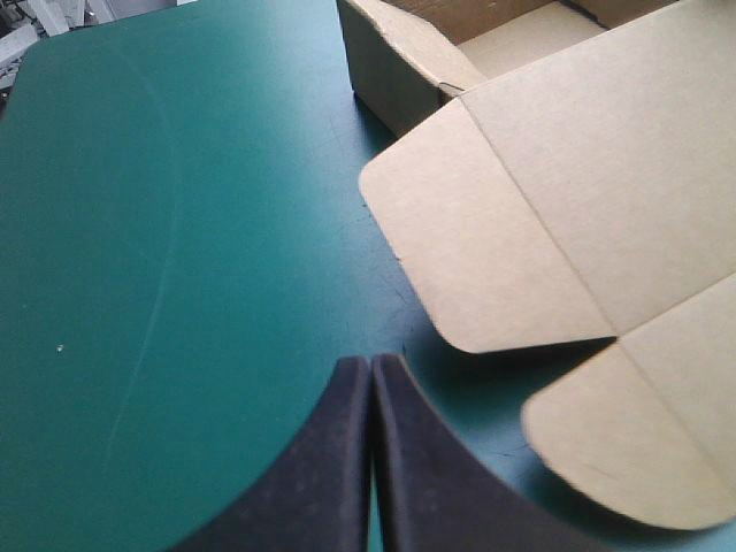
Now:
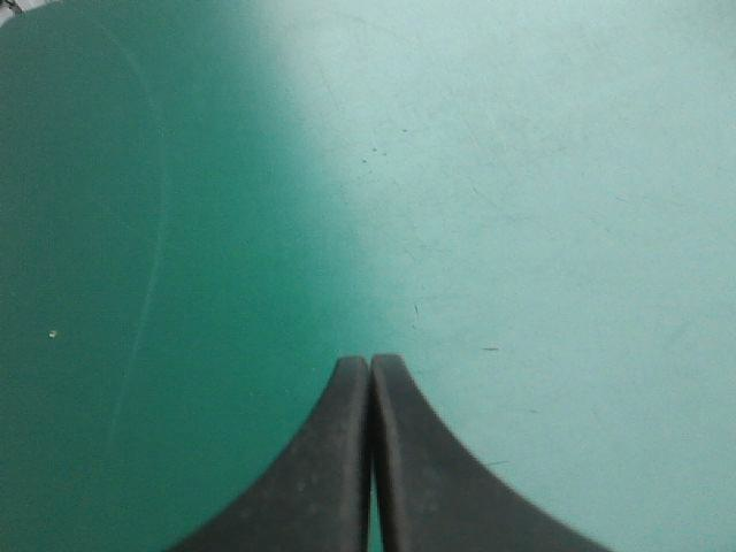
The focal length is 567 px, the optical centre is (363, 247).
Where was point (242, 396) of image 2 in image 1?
[236, 417]
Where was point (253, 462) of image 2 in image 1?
[243, 481]
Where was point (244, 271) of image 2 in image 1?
[246, 300]
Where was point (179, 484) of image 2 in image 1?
[173, 497]
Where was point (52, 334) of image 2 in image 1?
[60, 347]
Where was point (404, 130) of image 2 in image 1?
hidden
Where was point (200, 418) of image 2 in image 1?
[196, 435]
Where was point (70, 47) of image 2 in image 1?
[93, 73]
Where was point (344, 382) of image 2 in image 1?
on the gripper
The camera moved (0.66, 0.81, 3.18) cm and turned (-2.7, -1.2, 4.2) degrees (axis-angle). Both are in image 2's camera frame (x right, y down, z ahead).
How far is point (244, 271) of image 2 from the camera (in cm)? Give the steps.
Same point in image 1: (246, 300)
Lens distortion: small
With the camera's turn undone = (246, 300) rotated by (2.7, 1.2, -4.2) degrees = (262, 281)
Disparity in x = 262 - 244 = 18 px
Pixels from centre = 262 - 363 = -101 px
Depth = (focal length × move right - pixels from centre × move ahead) / disparity = (567 × 0.66 - (-101) × 3.18) / 18 = (374.22 - (-321.18)) / 18 = 695.4 / 18 = 38.6 cm
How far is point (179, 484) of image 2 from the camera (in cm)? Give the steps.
Same point in image 1: (173, 497)
Lens distortion: small
With the camera's turn undone = (173, 497) rotated by (2.7, 1.2, -4.2) degrees = (207, 477)
Disparity in x = 207 - 179 = 28 px
Pixels from centre = 207 - 363 = -156 px
Depth = (focal length × move right - pixels from centre × move ahead) / disparity = (567 × 0.66 - (-156) × 3.18) / 28 = (374.22 - (-496.08)) / 28 = 870.3 / 28 = 31.1 cm
